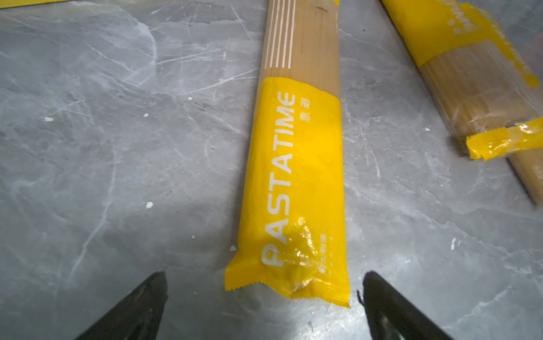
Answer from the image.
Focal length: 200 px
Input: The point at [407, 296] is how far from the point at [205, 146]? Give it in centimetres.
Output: Somewhere around 20.4 cm.
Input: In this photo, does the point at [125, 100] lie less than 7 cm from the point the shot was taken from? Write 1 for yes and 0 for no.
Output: 0
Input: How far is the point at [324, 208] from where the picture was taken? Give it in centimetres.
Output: Close to 15.2 cm.
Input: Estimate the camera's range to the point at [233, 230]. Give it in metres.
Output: Looks like 0.157 m.
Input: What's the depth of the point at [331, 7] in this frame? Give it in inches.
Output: It's roughly 9.0 in from the lens.
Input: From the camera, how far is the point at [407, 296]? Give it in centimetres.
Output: Close to 16.7 cm.
